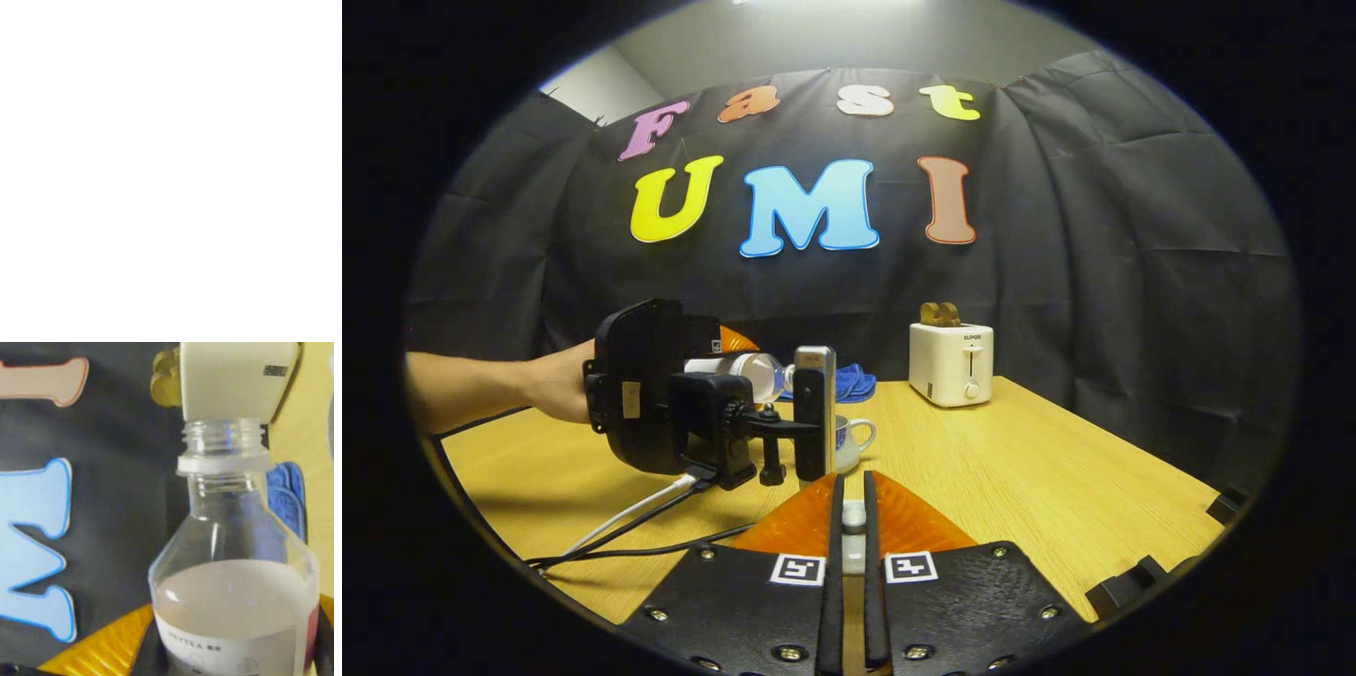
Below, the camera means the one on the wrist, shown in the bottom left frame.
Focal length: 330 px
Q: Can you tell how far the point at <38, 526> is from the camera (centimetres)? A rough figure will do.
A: Approximately 59 cm.
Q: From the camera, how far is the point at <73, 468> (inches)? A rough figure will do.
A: Looks like 24 in.
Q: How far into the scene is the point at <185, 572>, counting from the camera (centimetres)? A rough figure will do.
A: Roughly 11 cm.
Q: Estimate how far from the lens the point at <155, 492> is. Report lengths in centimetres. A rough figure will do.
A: It's roughly 59 cm from the lens.
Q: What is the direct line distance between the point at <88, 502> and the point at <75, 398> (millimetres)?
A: Close to 259 mm.
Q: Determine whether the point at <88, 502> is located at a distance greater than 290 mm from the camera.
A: Yes
